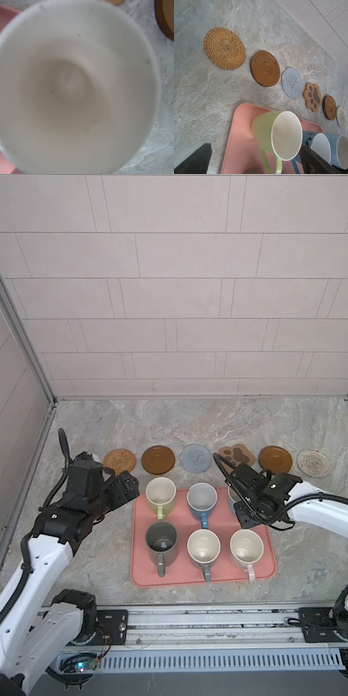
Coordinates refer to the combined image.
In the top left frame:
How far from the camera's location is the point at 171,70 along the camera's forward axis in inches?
7.60

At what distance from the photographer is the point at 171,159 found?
0.217 m

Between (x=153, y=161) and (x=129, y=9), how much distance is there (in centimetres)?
24.8

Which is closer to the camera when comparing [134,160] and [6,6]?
[6,6]

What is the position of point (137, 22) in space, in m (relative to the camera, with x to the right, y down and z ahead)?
(0.070, -0.087, 0.168)

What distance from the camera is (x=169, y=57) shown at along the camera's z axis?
0.189m

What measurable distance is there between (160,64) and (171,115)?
88mm

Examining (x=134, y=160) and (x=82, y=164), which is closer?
(x=82, y=164)

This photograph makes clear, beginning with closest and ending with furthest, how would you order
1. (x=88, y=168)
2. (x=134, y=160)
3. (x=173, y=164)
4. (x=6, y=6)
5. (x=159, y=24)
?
(x=88, y=168) < (x=6, y=6) < (x=159, y=24) < (x=134, y=160) < (x=173, y=164)

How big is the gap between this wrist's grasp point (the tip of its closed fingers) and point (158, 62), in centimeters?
18.6

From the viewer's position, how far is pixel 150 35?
0.176 m

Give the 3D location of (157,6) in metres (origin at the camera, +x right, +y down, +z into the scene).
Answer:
(0.094, -0.105, 0.170)

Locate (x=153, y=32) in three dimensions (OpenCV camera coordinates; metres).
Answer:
(0.095, -0.076, 0.177)

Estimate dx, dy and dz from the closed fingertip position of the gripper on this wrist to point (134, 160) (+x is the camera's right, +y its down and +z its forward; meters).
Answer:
(0.106, 0.073, 0.108)

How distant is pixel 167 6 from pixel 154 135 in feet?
0.617

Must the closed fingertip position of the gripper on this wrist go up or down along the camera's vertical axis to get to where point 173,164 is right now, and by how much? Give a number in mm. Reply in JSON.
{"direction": "down", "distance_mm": 84}

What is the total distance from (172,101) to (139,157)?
0.110m

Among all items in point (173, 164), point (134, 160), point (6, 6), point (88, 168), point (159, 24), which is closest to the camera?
point (88, 168)

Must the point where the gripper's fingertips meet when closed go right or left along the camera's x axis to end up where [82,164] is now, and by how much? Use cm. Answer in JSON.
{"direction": "right", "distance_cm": 1.8}

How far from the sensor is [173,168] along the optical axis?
0.221 m

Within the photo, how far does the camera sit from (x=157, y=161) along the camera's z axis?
0.210 m

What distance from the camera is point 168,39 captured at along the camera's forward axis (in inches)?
7.26

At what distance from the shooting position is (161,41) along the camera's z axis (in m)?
0.182

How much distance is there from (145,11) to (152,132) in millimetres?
184

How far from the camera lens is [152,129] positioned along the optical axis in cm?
19.8

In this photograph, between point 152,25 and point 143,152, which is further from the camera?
point 143,152

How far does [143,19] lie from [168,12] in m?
0.029
